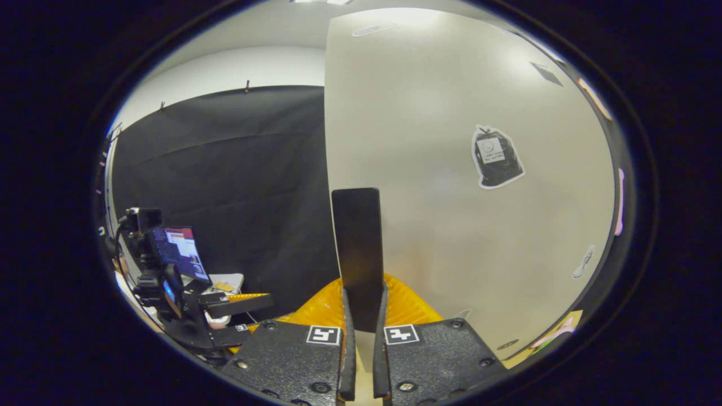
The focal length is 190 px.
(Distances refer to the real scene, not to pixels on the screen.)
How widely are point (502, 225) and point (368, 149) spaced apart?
0.492ft

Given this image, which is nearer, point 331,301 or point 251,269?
point 331,301

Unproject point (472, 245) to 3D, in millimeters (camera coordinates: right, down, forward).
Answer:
(92, 36, 129)

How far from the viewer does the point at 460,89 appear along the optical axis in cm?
11.4

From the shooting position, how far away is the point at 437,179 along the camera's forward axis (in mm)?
143

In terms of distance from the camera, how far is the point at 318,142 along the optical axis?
961mm

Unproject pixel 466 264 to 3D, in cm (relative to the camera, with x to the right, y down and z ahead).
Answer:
(9.0, 5.6, 13.1)

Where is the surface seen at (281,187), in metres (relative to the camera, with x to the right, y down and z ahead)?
(-0.483, -0.135, 0.997)

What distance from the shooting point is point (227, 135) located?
0.844m

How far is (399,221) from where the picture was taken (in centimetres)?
16.4

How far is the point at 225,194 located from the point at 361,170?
44.44 inches

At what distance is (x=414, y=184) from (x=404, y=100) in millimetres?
100

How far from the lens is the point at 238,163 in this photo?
3.096ft

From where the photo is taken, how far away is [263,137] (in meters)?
0.989

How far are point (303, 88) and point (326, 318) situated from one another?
1.460 metres

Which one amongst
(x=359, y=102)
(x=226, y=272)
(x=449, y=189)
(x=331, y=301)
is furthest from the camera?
(x=226, y=272)

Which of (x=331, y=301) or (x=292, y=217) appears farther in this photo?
(x=292, y=217)

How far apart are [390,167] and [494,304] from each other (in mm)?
185

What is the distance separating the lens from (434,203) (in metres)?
0.146

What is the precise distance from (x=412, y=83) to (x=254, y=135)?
120.0 centimetres

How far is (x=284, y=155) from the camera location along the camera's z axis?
39.25 inches

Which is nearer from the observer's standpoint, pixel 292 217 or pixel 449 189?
pixel 449 189

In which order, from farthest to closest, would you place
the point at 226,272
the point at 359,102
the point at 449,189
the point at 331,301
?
the point at 226,272 → the point at 359,102 → the point at 449,189 → the point at 331,301
